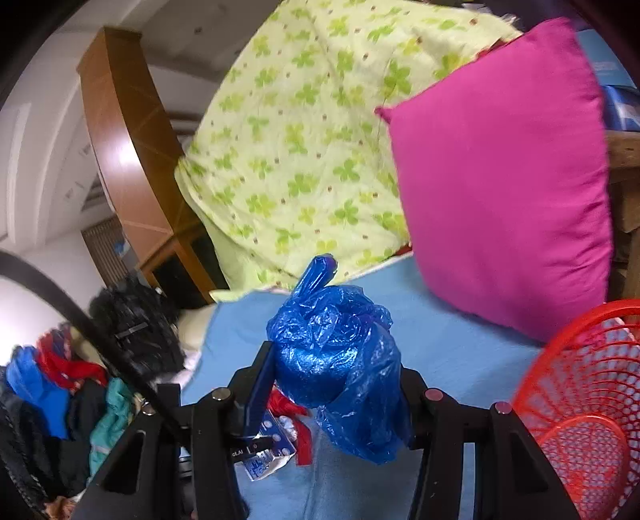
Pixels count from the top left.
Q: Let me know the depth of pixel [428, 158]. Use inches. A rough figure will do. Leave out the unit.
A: 11
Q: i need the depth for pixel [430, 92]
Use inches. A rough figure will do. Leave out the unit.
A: 10
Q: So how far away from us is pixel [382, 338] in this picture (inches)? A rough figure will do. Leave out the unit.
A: 4
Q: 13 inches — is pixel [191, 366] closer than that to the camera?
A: Nope.
